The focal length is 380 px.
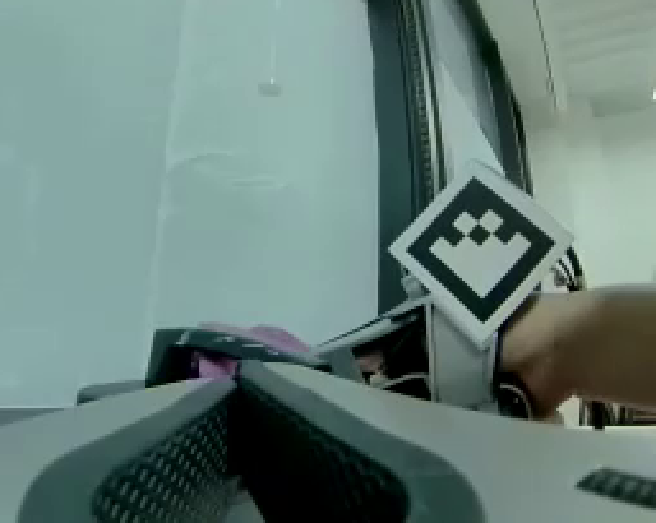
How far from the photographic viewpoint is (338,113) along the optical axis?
1.694 feet

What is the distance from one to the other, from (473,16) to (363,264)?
2025 mm

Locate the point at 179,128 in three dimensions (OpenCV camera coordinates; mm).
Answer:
(-120, -109, 288)

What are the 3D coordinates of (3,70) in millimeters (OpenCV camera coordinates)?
(-197, -115, 163)

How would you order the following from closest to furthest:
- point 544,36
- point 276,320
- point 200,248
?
point 200,248 → point 276,320 → point 544,36

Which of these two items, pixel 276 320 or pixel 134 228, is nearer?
pixel 134 228

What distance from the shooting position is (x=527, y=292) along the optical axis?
181mm

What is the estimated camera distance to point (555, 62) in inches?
89.87

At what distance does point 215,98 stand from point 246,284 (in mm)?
178

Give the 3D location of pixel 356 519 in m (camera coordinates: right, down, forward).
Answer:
(0.008, 0.054, 0.077)

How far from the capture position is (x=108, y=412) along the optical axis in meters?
0.08

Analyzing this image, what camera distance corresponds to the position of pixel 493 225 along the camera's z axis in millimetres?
190

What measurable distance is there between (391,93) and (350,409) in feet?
2.01

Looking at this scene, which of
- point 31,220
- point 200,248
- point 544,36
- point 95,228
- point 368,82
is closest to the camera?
point 31,220

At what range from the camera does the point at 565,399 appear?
8.27 inches

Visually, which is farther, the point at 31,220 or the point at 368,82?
the point at 368,82

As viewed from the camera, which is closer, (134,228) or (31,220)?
(31,220)

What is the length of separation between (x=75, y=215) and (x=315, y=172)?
30.1 cm

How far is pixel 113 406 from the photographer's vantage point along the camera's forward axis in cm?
8.5

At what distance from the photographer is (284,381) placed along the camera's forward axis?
0.10 m

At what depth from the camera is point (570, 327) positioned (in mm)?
199

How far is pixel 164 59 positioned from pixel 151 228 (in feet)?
0.48

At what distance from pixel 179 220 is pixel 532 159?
288.0cm
